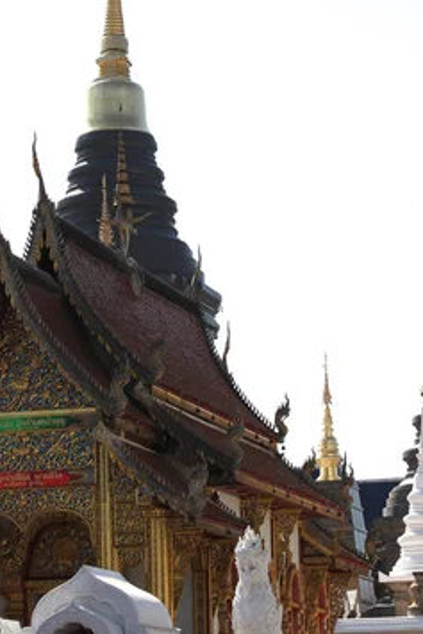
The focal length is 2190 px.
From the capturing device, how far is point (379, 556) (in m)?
53.3

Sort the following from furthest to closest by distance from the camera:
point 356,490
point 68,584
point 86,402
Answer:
point 356,490 > point 86,402 > point 68,584

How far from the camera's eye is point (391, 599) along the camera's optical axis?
4855 cm

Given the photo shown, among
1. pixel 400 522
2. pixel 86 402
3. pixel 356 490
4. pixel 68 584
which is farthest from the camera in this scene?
pixel 356 490

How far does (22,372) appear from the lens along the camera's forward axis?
2524cm

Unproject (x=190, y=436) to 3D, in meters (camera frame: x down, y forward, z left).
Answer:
(1.40, 25.59, 0.25)

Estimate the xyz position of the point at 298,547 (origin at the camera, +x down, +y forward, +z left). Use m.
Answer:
(3.22, 30.67, -1.22)

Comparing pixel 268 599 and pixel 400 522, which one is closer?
pixel 268 599

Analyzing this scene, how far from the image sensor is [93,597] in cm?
2000

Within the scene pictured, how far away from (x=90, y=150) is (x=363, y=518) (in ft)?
94.1

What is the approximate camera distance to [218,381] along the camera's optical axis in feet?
102

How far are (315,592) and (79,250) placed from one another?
6.72m

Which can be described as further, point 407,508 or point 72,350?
point 407,508

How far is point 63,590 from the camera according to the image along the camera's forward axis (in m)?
20.2

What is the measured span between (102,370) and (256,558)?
4.60m

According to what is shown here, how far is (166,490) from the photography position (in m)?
24.0

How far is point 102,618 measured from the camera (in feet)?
64.6

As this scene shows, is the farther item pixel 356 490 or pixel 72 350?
pixel 356 490

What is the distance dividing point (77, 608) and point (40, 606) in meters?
0.62

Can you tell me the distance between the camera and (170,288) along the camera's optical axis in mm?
31308

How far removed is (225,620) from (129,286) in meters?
5.31

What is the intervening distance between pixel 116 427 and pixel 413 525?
23.7 m

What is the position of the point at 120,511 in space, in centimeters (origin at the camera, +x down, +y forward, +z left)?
(217, 2448, 102)
